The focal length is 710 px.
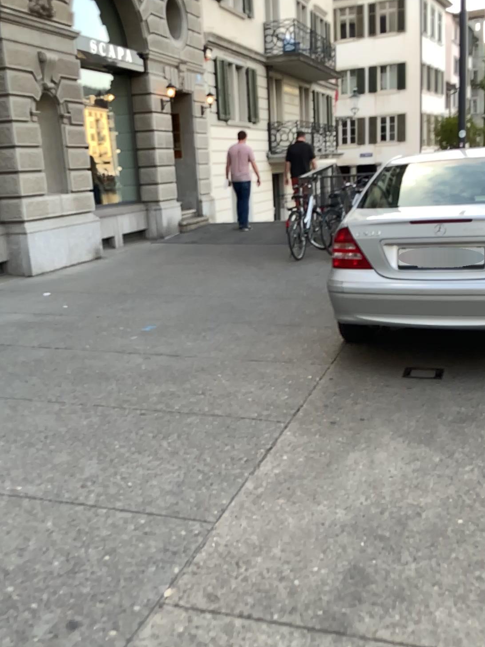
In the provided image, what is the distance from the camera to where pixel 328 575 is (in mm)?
2445

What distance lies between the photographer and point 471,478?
10.2ft

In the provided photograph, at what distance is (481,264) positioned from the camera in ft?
14.1

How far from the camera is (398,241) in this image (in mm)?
4424

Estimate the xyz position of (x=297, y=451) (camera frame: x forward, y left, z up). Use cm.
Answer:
(350, -27, -63)

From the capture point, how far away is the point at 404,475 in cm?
318

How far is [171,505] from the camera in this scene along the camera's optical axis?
2.99 metres

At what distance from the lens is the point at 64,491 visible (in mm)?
3142

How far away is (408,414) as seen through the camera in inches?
155

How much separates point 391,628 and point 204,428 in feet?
6.04

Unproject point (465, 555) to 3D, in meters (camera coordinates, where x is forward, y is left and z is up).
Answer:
(2.53, -0.79, -0.82)

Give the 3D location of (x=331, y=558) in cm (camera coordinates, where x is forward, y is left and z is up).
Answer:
(254, -32, -84)

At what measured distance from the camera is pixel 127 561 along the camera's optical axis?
101 inches
